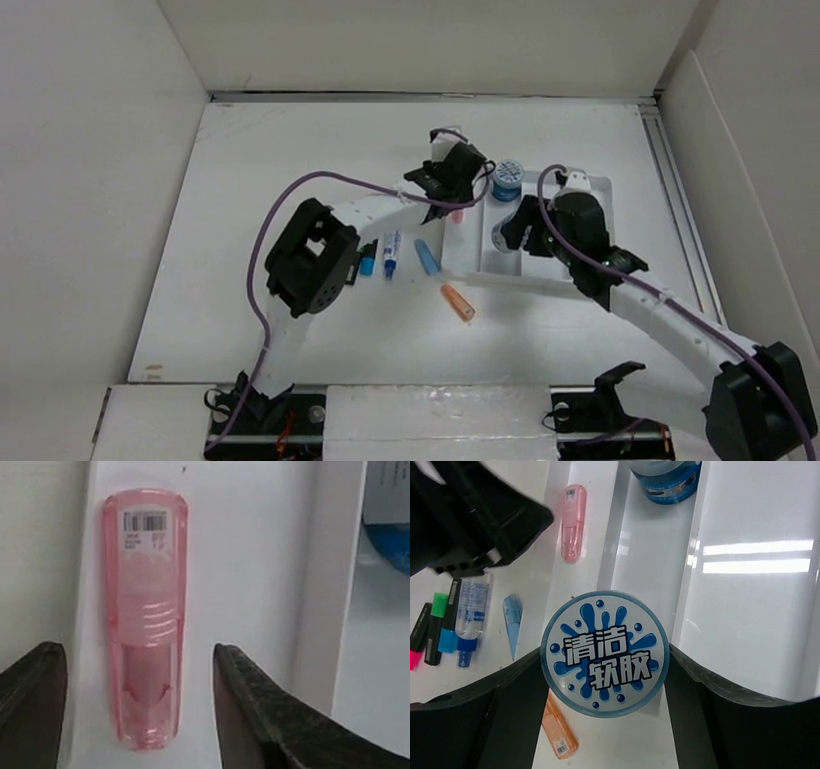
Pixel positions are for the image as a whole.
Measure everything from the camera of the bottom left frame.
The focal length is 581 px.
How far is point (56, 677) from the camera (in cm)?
13.3
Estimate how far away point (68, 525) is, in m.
0.192
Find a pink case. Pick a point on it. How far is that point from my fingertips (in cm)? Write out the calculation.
Where the fingertips would meet: at (138, 655), depth ≈ 14.9 cm
Pink case: at (145, 617), depth ≈ 18.2 cm
Forward = object depth - fingertip depth = 18.2 - 14.9 = 3.3 cm
Right of the fingertips ≈ 0.1 cm
Down from the fingertips ≈ -0.8 cm
Distance = √(forward² + right² + down²) = √(3.3² + 0.1² + (-0.8)²) = 3.4 cm
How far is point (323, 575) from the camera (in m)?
0.194
